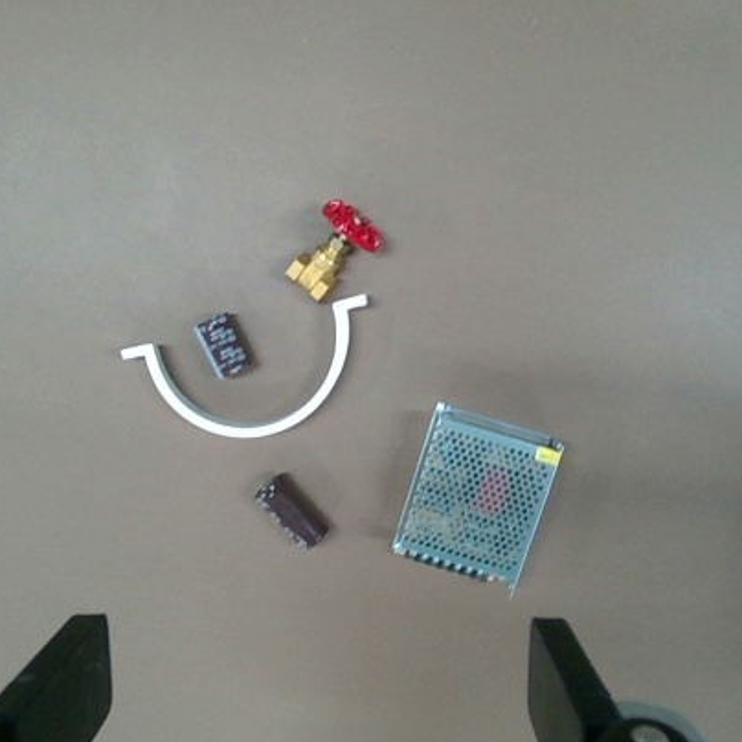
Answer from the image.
Query: In the end effector's frame, what is the left/right and up/down move toward the white curved clip? Tell me briefly.
Result: 16.1 cm left and 5.6 cm up should do it.
Query: Tell me the along-axis distance from the gripper's tips to the white curved clip. Tell me briefly.
Result: Close to 40.4 cm.
